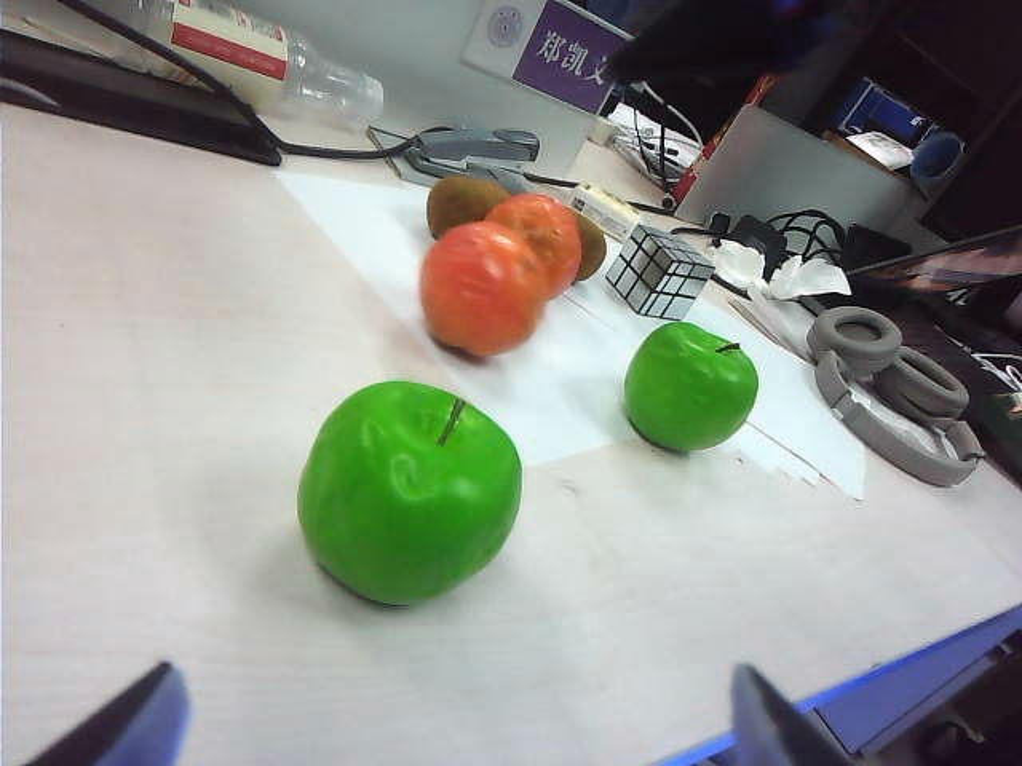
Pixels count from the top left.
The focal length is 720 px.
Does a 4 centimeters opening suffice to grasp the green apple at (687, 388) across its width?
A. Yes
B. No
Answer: B. No
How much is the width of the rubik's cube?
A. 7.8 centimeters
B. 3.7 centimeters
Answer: A. 7.8 centimeters
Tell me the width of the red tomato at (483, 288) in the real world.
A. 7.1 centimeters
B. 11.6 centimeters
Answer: A. 7.1 centimeters
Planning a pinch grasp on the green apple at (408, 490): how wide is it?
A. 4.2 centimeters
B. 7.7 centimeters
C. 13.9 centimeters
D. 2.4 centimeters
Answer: B. 7.7 centimeters
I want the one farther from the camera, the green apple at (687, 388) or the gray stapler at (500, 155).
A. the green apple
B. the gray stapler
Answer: B. the gray stapler
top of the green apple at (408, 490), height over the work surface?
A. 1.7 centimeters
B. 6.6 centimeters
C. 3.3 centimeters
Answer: B. 6.6 centimeters
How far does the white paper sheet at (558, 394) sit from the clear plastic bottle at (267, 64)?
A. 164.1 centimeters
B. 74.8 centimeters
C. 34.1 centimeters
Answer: C. 34.1 centimeters
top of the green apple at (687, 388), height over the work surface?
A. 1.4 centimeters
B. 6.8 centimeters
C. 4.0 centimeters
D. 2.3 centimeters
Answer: B. 6.8 centimeters
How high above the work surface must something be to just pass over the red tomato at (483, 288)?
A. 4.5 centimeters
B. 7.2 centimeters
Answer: B. 7.2 centimeters
